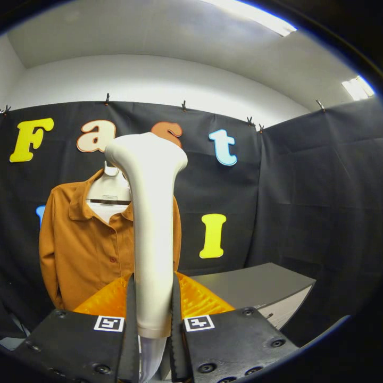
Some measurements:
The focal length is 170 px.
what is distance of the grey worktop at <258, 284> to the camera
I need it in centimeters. 52.5
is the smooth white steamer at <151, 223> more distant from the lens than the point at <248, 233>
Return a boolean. False
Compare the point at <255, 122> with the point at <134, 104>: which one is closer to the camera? point at <134, 104>
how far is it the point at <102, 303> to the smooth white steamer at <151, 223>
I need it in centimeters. 7.1
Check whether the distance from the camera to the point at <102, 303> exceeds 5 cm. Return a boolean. True
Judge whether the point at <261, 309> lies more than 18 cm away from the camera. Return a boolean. True
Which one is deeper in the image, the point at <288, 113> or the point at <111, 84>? point at <288, 113>
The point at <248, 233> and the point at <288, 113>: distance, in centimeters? 192.1
